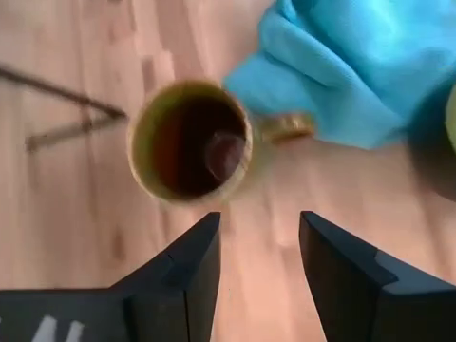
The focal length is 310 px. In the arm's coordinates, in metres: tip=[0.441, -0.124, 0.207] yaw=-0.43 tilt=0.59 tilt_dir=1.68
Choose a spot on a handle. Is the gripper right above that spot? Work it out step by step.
Handle: pixel (284, 127)
Spot straight below the gripper: (314, 217)
Offset right in the image ≈ -0.012 m
Offset up in the image ≈ 0.066 m
Image right, in the arm's axes = (cos(yaw), sin(yaw)) = (cos(-0.43), sin(-0.43)) = (0.909, -0.417)
Image up, in the arm's axes = (-sin(yaw), cos(yaw)) = (0.417, 0.909)
Move = offset right * image right + offset up * image up = -0.012 * (0.909, -0.417) + 0.066 * (0.417, 0.909) = (0.017, 0.065) m
New position = tip + move = (0.441, -0.124) + (0.017, 0.065) = (0.458, -0.059) m
Distance to move = sqrt(0.017^2 + 0.065^2) = 0.067 m
Lined up (within 0.02 m)? 0.067 >= 0.02, so no
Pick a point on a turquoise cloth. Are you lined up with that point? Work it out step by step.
Turquoise cloth: pixel (354, 61)
Spot straight below the gripper: (314, 217)
Offset right in the image ≈ 0.043 m
Offset up in the image ≈ 0.140 m
Image right, in the arm's axes = (cos(yaw), sin(yaw)) = (cos(-0.43), sin(-0.43)) = (0.909, -0.417)
Image up, in the arm's axes = (-sin(yaw), cos(yaw)) = (0.417, 0.909)
Move = offset right * image right + offset up * image up = 0.043 * (0.909, -0.417) + 0.140 * (0.417, 0.909) = (0.097, 0.109) m
New position = tip + move = (0.441, -0.124) + (0.097, 0.109) = (0.538, -0.015) m
Distance to move = sqrt(0.097^2 + 0.109^2) = 0.146 m
Lined up (within 0.02 m)? 0.146 >= 0.02, so no
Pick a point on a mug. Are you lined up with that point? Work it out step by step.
Mug: pixel (200, 143)
Spot straight below the gripper: (314, 217)
Offset right in the image ≈ -0.111 m
Offset up in the image ≈ 0.077 m
Image right, in the arm's axes = (cos(yaw), sin(yaw)) = (cos(-0.43), sin(-0.43)) = (0.909, -0.417)
Image up, in the arm's axes = (-sin(yaw), cos(yaw)) = (0.417, 0.909)
Move = offset right * image right + offset up * image up = -0.111 * (0.909, -0.417) + 0.077 * (0.417, 0.909) = (-0.069, 0.116) m
New position = tip + move = (0.441, -0.124) + (-0.069, 0.116) = (0.372, -0.008) m
Distance to move = sqrt((-0.069)^2 + 0.116^2) = 0.135 m
Lined up (within 0.02 m)? 0.135 >= 0.02, so no
